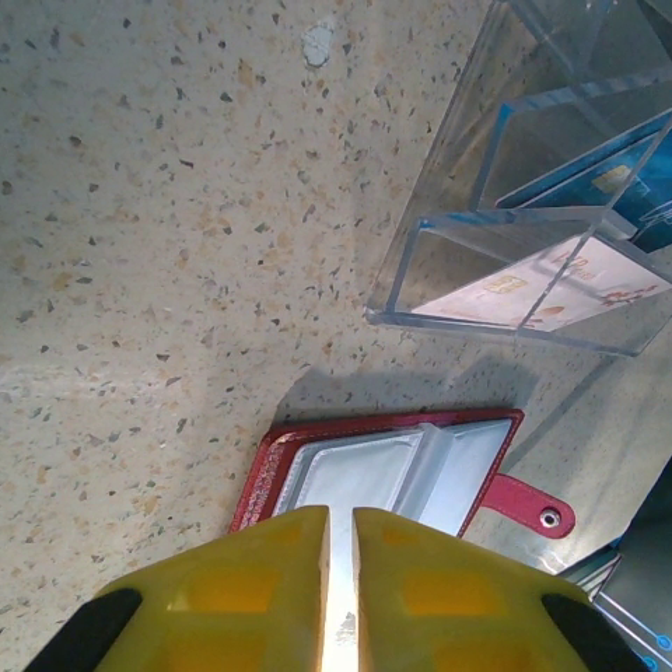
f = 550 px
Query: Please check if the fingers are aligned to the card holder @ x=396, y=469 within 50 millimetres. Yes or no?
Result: No
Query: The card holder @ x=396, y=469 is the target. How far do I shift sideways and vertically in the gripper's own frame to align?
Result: The in-plane displacement from the gripper axis to the card holder @ x=396, y=469 amounts to 21 millimetres to the right and 64 millimetres down.
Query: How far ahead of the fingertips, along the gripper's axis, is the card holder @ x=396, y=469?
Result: Along where the gripper points, the separation between its tips and the card holder @ x=396, y=469 is 91 millimetres.
